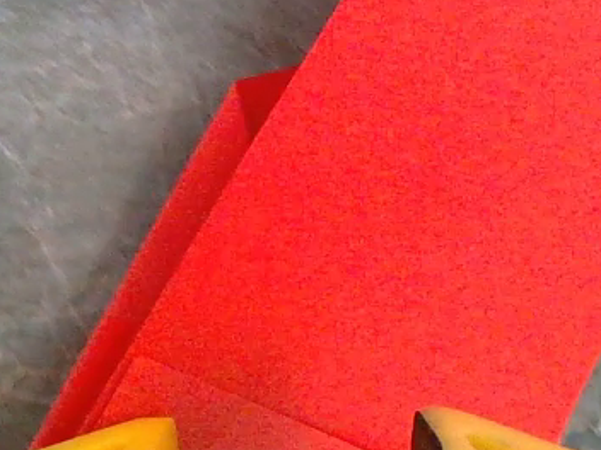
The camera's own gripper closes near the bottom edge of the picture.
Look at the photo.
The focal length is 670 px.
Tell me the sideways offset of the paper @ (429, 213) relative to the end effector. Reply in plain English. Probably 0.9 inches to the right.
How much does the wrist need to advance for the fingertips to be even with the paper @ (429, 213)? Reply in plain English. Estimated 1.2 inches.
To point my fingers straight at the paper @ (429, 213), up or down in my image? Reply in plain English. Camera frame says up.
